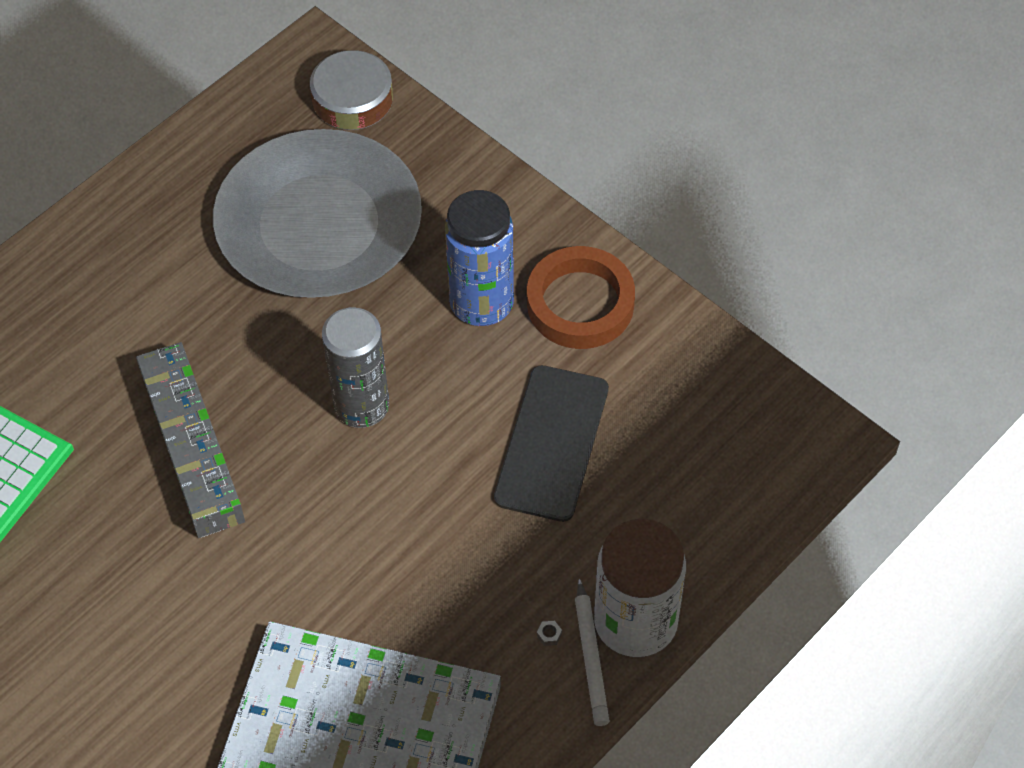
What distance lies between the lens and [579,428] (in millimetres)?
1874

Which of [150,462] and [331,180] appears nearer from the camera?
[150,462]

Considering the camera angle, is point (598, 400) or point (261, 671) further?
point (598, 400)

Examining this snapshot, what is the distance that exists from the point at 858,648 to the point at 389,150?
39.38 inches

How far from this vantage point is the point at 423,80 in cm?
310.3

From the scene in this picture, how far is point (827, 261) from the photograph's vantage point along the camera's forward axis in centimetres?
291.7

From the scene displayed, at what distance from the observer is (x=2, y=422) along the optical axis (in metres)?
1.872

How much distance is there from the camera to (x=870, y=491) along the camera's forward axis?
2716 mm

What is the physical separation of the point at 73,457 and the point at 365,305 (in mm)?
319

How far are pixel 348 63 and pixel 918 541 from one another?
107.0 centimetres

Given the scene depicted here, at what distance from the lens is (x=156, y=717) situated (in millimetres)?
1734

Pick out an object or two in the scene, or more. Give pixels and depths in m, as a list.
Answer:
- marker (591, 657): 1.746 m
- box (190, 440): 1.839 m

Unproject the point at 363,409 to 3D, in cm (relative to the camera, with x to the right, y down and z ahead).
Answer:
(-13.9, 2.4, 185.3)

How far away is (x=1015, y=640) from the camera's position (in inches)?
70.42

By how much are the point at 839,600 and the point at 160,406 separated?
1.118 meters

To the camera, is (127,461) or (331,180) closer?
(127,461)

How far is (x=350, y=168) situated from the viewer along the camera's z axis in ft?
6.684

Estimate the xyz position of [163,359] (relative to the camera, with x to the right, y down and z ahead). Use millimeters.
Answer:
(-331, -23, 1885)
